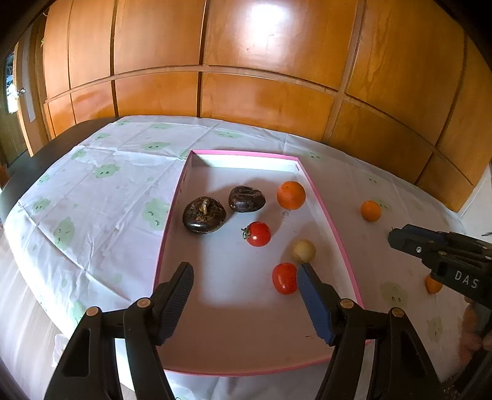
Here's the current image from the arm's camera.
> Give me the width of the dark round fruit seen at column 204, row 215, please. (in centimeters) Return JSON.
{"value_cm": 4.7}
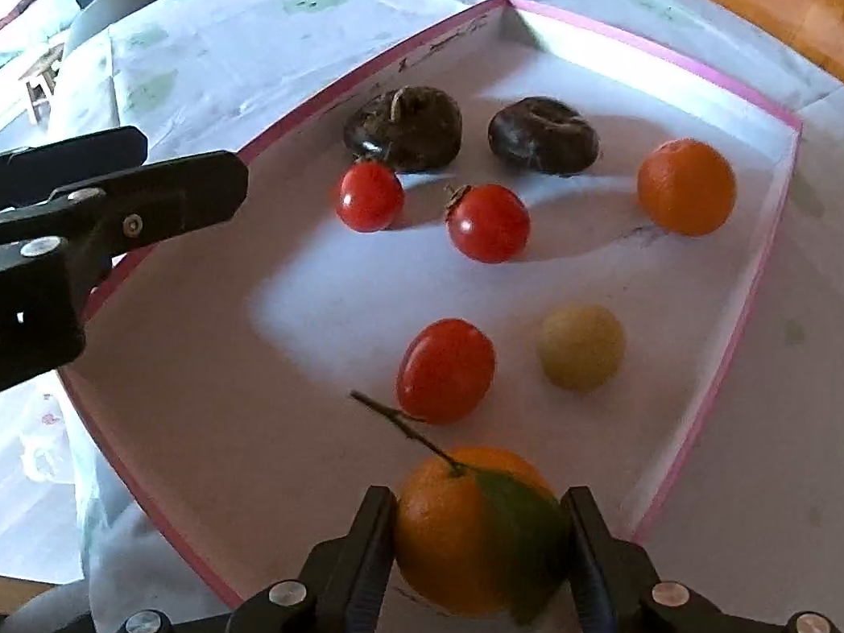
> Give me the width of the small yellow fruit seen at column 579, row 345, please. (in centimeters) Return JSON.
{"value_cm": 2.6}
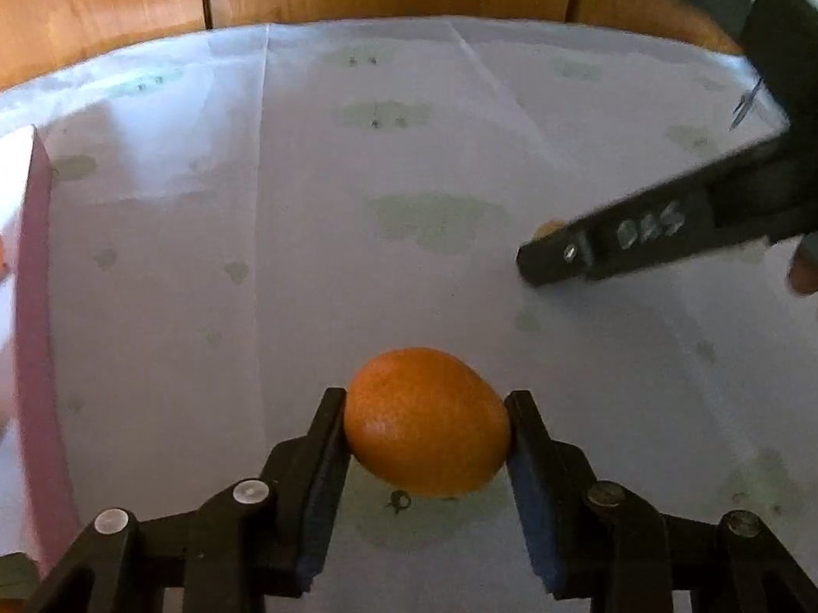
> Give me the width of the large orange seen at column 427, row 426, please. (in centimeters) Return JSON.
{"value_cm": 3.8}
